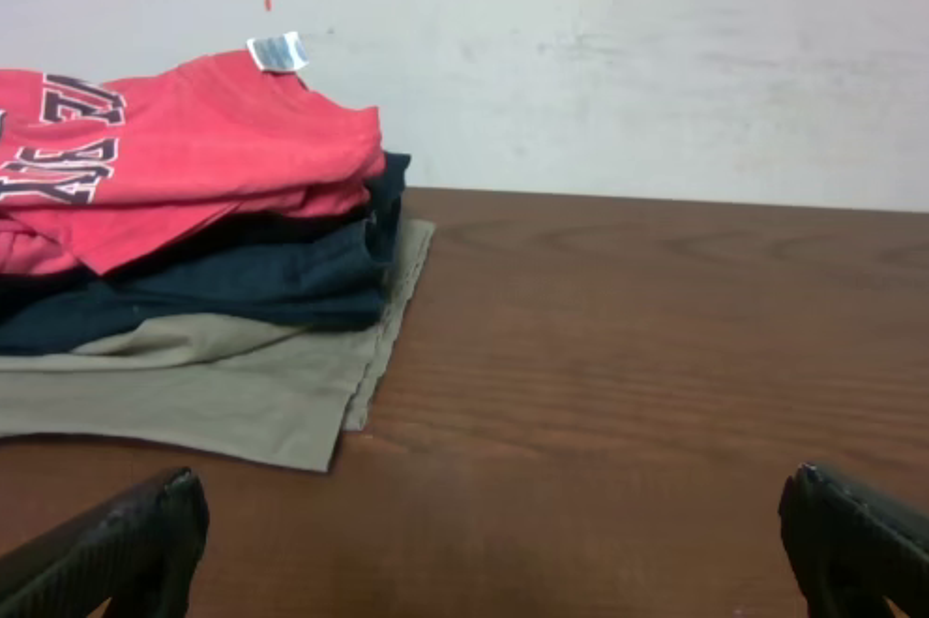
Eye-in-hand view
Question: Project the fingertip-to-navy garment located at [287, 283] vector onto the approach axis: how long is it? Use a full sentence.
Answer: Only counting the approach direction, the navy garment located at [287, 283] is forward of the fingertip plane by 23.2 centimeters.

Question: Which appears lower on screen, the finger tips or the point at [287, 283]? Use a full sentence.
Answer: The finger tips are lower in the image.

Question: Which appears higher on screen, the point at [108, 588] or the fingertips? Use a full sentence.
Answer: The fingertips are higher in the shot.

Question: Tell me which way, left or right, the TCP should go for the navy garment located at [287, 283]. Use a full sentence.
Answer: Relative to my fingers, the navy garment located at [287, 283] is on my left.

